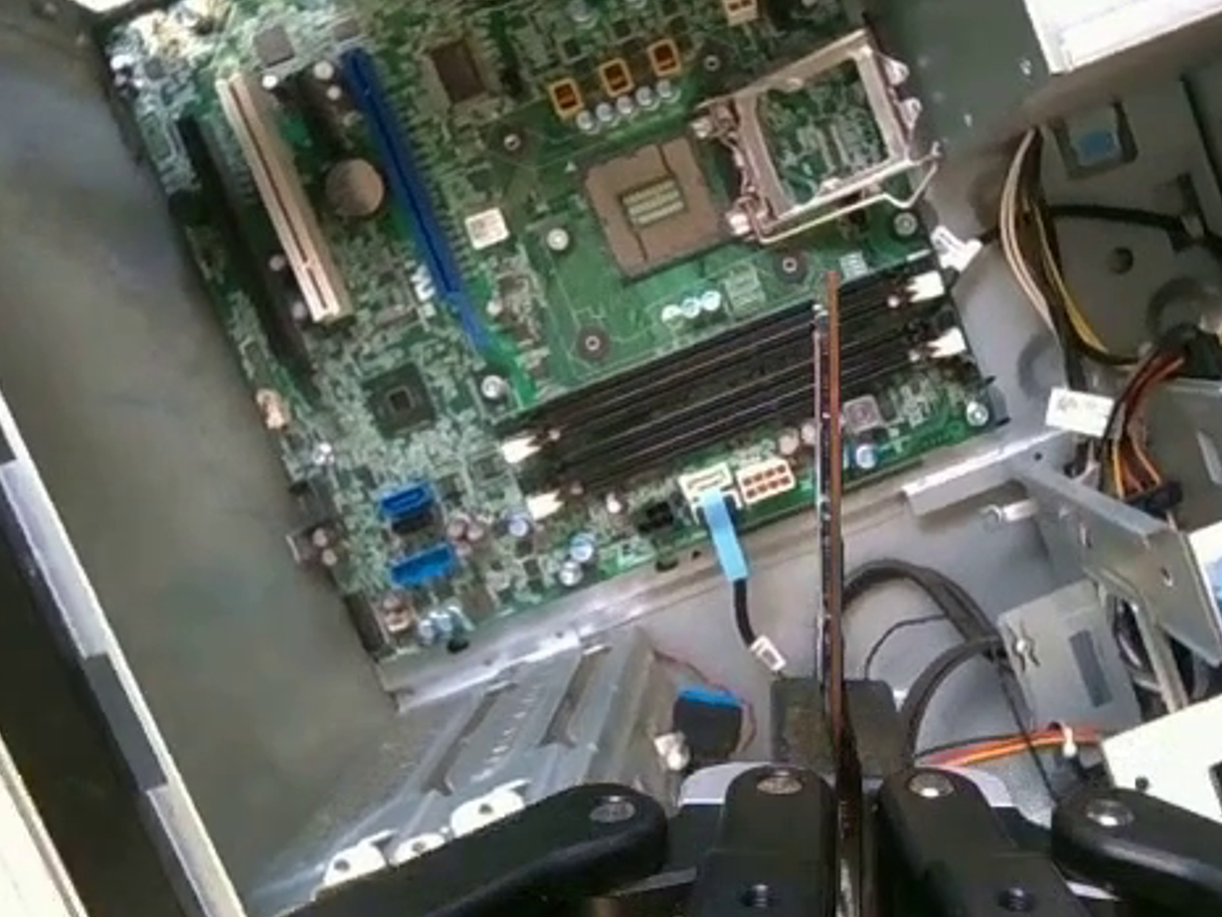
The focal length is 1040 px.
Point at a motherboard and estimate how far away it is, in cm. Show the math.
Position in the image: (521, 187)
Edges: (239, 351), (902, 99)
Apparent size = sqrt((902 - 239)**2 + (351 - 99)**2) = 709 px
Physical size ~ 24.6 cm
Distance = focal length * physical size / apparent size = 1040 * 24.6 / 709 = 36.1 cm
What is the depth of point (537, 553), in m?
0.374
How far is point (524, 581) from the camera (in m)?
0.376
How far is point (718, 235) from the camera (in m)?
0.361
